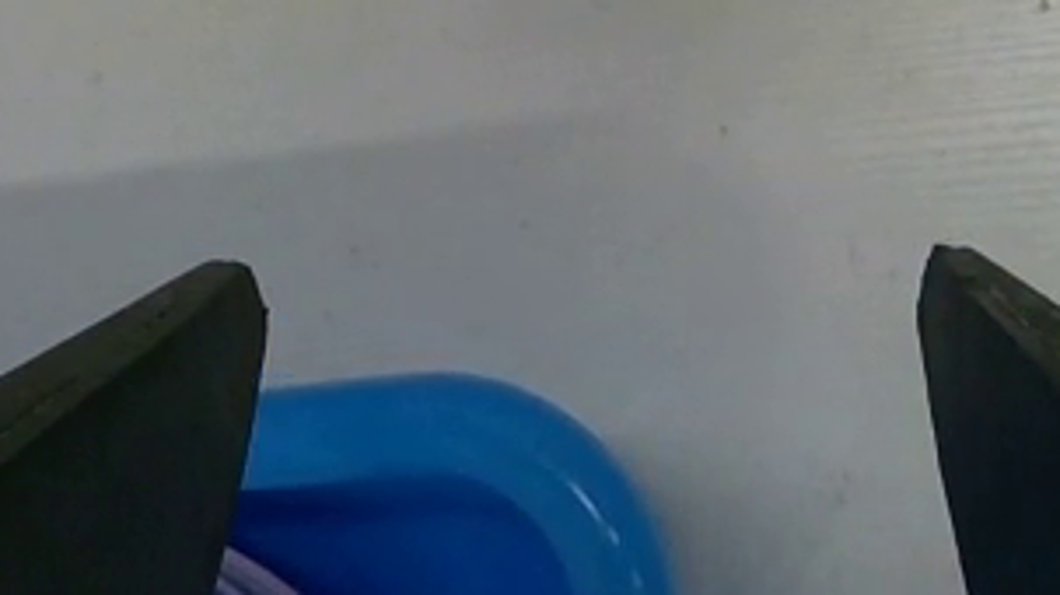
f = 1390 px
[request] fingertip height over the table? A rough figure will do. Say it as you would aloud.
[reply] Twenty-one centimetres.
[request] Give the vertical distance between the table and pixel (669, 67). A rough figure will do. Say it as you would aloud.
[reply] Zero centimetres.
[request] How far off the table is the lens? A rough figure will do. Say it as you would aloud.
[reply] Thirty-five centimetres.
